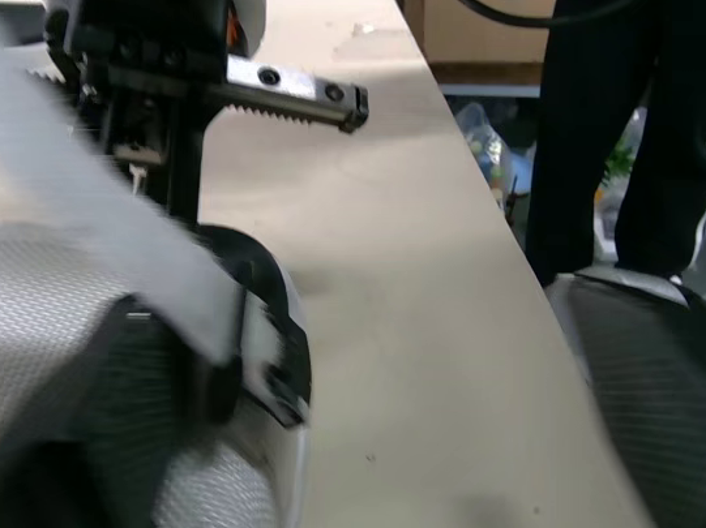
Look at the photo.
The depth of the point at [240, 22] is 16.1 centimetres.
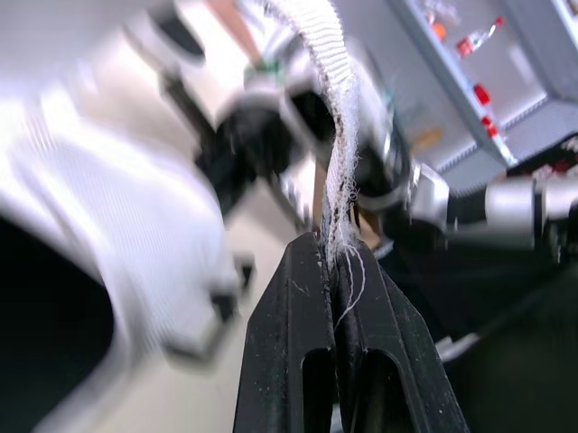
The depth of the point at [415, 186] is 35.9 centimetres.
